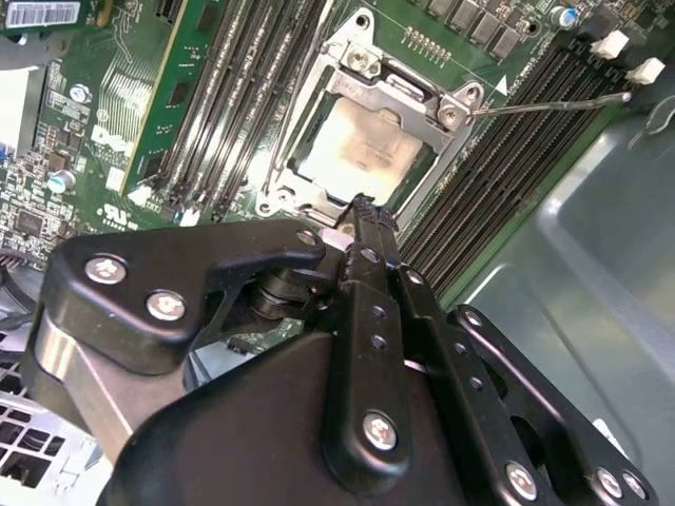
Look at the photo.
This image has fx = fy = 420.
nearer to lens (pixel <201, 237> / pixel <255, 410>) = pixel <255, 410>
measured distance pixel <586, 99> to pixel <255, 410> (cm) = 19.1
distance from pixel <119, 343> to pixel <575, 255> (cm) = 17.9
pixel <119, 343> range from camera (cm) = 6.4
